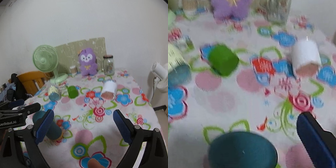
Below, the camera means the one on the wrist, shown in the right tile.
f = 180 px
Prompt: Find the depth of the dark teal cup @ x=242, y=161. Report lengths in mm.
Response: approximately 142 millimeters

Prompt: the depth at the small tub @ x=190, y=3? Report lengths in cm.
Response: approximately 52.7 centimeters

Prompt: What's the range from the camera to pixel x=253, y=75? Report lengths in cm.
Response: approximately 37.4 centimeters

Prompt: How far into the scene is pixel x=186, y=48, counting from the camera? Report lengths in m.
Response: approximately 0.410 meters

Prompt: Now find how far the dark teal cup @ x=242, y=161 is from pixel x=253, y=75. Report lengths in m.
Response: approximately 0.248 meters

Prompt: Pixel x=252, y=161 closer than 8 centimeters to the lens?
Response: no

